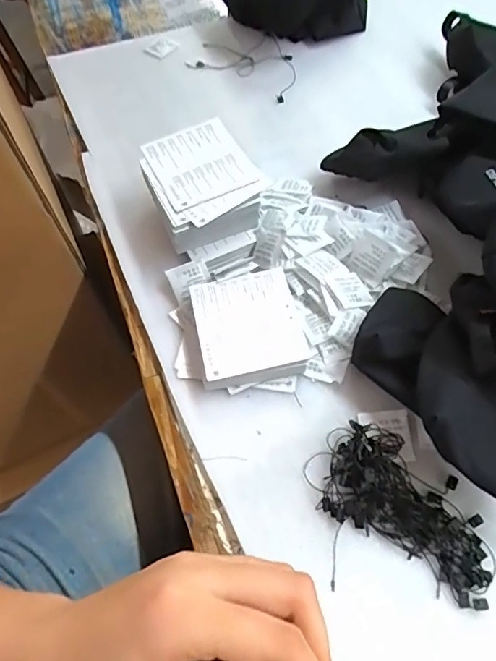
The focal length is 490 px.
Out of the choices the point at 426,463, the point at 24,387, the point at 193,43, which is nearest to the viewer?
the point at 426,463

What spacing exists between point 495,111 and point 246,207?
0.259 m

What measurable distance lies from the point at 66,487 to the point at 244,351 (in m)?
0.215

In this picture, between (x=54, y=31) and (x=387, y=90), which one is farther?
(x=54, y=31)

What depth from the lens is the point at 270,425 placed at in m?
0.416

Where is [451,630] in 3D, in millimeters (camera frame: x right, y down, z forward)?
(137, 202, 330)

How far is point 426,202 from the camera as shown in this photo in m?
0.542

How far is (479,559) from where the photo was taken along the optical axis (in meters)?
0.349

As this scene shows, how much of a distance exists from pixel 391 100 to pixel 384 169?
9.33 inches

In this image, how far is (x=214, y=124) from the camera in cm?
53.5

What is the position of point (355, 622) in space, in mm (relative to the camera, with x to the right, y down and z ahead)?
(72, 196, 329)

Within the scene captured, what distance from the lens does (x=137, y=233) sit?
0.534 m

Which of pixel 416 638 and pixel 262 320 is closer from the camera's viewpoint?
pixel 416 638

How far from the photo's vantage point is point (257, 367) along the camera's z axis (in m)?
0.416

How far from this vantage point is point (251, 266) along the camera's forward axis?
0.470 metres

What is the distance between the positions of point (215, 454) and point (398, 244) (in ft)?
0.874

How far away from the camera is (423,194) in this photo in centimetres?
54.1

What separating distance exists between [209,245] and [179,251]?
0.033 meters

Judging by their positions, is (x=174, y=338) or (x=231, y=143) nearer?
(x=174, y=338)

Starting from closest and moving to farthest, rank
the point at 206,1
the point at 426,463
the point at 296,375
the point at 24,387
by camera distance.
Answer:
the point at 426,463, the point at 296,375, the point at 24,387, the point at 206,1

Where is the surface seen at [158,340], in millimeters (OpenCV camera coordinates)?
(-86, 10, 471)

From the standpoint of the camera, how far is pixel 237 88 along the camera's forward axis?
692 mm

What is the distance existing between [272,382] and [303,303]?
9.2 cm
